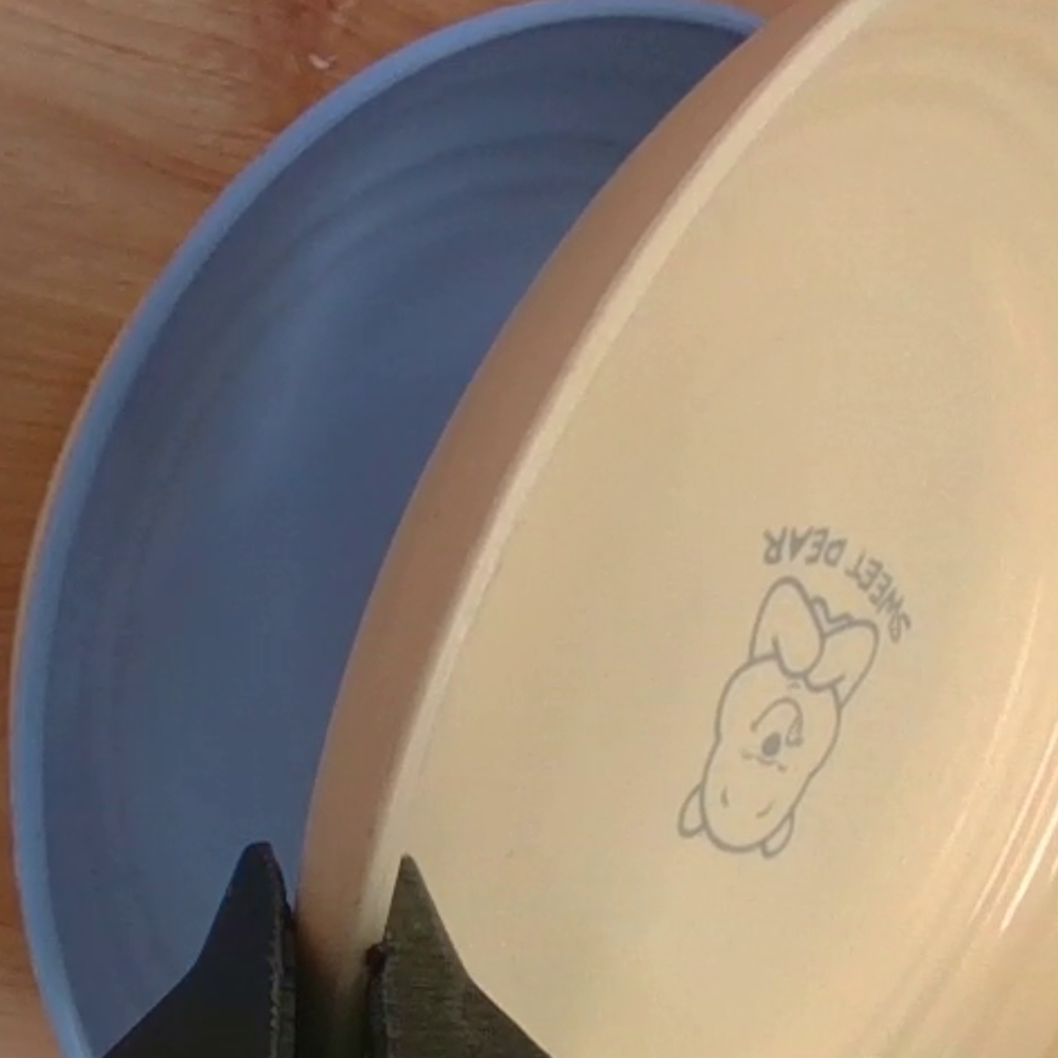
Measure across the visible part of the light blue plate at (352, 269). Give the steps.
Real size ≈ 13.8 cm
Edges: (27, 928), (535, 2)
Size in the image = √((535 − 27)² + (928 − 2)²) = 1056 px
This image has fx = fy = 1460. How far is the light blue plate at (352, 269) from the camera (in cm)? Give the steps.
Distance = focal length × real size ÷ size in the image = 1460 × 13.8 ÷ 1056 = 19.1 cm
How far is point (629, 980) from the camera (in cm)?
17.5
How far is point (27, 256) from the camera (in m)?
0.207
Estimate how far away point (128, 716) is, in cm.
20.1
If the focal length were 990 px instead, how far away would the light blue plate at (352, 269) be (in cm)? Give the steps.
Distance = focal length × real size ÷ size in the image = 990 × 13.8 ÷ 1056 = 12.9 cm
